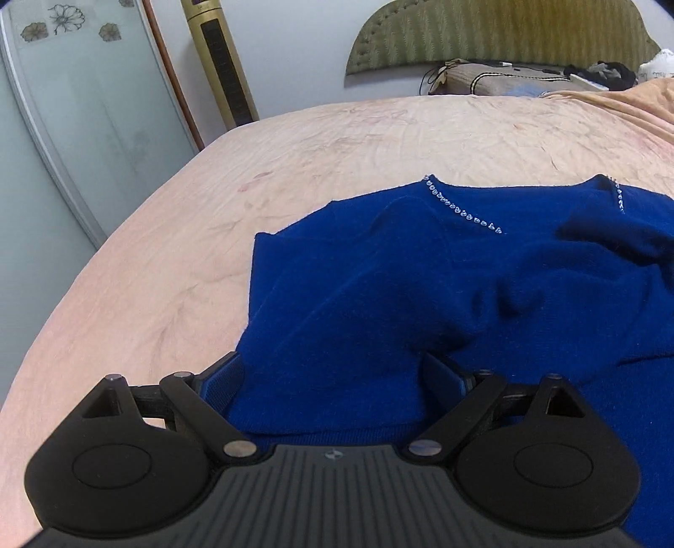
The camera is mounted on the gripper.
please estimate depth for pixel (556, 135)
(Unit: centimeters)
31.6 centimeters, roughly.

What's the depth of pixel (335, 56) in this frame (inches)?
Estimated at 41.6 inches.

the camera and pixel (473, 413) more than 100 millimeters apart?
No

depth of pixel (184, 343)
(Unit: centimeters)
It's about 19.9 centimeters away.

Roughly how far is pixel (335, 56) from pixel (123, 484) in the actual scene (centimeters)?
My estimate is 139.7 centimeters.

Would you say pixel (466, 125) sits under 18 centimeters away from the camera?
No

